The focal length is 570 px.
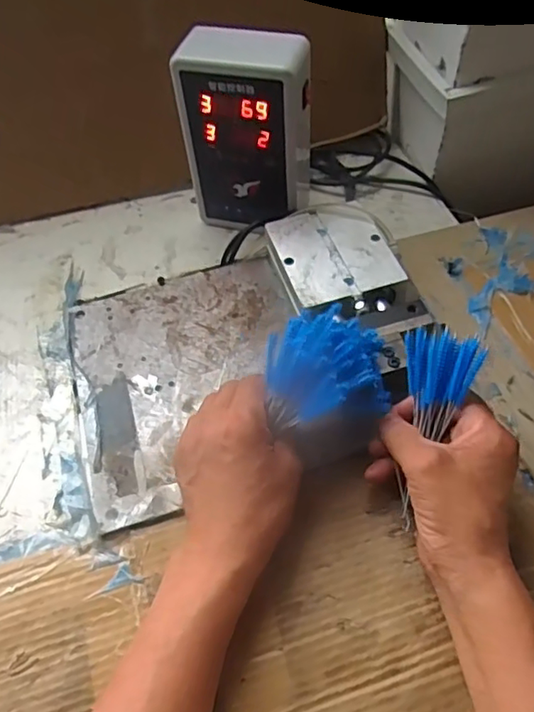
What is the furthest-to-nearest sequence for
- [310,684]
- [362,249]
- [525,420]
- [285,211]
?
1. [285,211]
2. [362,249]
3. [525,420]
4. [310,684]

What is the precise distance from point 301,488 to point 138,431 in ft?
0.455

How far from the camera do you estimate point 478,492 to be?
344mm

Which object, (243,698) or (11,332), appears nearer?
(243,698)

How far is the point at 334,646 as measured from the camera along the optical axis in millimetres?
367

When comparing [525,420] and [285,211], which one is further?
[285,211]

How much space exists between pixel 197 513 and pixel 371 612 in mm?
134

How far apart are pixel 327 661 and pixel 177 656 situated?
0.101 metres

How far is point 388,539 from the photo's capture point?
1.329 feet

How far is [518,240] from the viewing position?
573 mm

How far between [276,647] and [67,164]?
59.2 cm

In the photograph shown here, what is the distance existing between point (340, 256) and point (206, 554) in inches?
11.03

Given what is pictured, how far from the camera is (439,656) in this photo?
361 mm

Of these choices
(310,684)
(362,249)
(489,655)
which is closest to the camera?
(489,655)

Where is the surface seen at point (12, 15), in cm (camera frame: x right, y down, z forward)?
(-25.7, -34.3, 57.1)

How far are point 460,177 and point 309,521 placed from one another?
1.386 ft

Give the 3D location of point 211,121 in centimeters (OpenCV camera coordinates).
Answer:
(-5.0, -21.0, 50.6)

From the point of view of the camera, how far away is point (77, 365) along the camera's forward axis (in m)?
0.502

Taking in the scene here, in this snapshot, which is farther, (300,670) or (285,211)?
(285,211)

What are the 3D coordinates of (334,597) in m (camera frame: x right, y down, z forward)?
(0.046, 0.164, 0.384)

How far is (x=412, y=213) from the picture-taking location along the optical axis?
60.9cm

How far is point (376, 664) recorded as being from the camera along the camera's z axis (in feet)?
1.184

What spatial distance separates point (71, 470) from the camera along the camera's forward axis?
45.2 centimetres
